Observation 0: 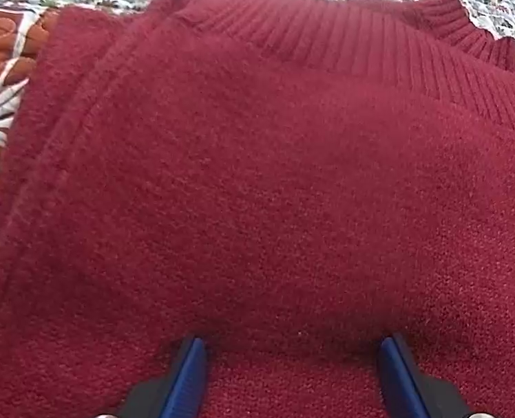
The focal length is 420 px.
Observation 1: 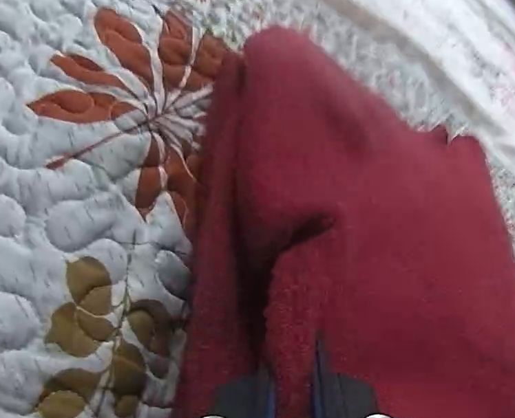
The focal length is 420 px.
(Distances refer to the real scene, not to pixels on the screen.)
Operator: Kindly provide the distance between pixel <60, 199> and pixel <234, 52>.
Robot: Approximately 0.162 m.
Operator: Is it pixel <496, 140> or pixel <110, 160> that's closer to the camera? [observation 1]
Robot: It's pixel <110, 160>.
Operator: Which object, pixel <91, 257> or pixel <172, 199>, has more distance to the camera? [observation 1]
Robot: Pixel <172, 199> sits farther back.
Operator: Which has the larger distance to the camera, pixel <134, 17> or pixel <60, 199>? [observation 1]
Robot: That's pixel <134, 17>.
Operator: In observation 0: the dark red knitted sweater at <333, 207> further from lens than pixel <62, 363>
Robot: yes
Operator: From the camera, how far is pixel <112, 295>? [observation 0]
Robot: The camera is 0.109 m from pixel <112, 295>.
